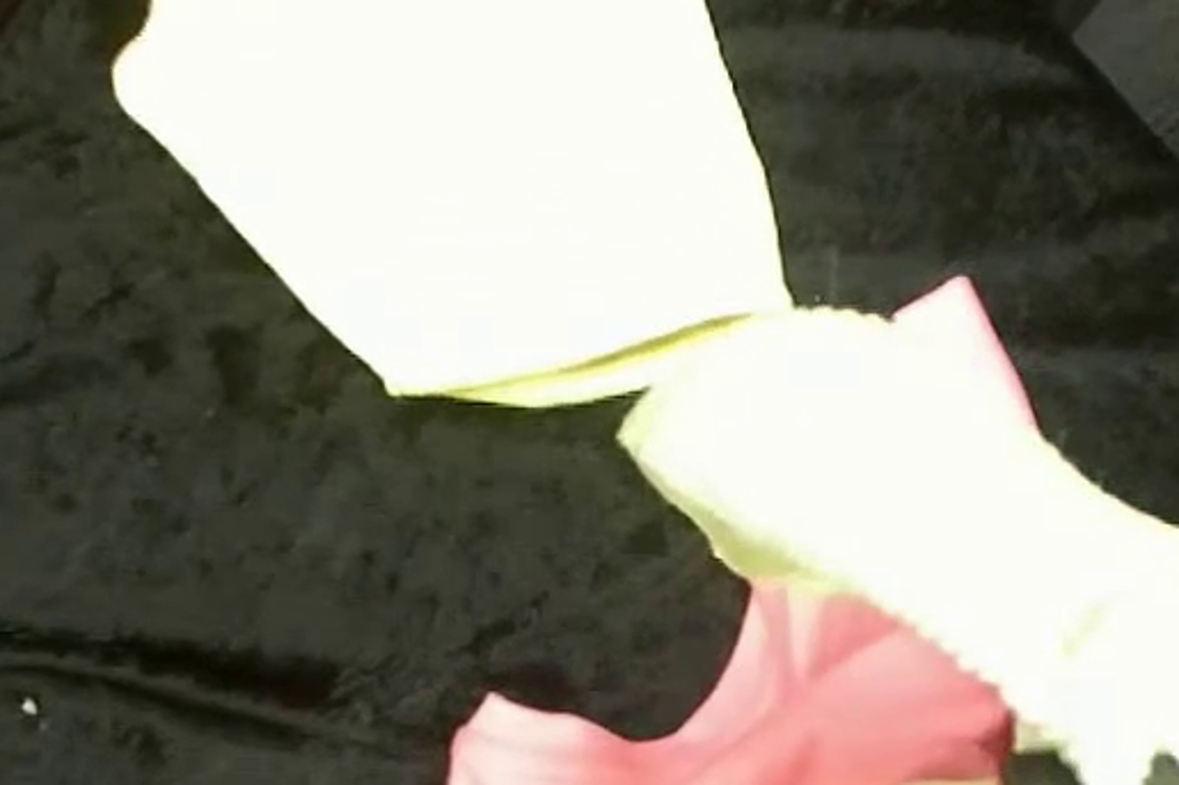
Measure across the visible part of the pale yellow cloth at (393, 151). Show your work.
Real span ≈ 16.5 cm
Endpoints: (214, 199), (723, 64)
Apparent span = √((723 - 214)² + (199 - 64)²) = 527 px
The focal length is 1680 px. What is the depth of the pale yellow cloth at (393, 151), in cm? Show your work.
Depth = focal length · real span / apparent span = 1680 · 16.5 / 527 = 52.6 cm
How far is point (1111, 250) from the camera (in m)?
0.527
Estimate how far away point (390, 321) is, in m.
0.522
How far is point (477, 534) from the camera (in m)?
0.536
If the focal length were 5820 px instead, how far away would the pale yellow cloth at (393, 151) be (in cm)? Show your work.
Depth = focal length · real span / apparent span = 5820 · 16.5 / 527 = 182.2 cm
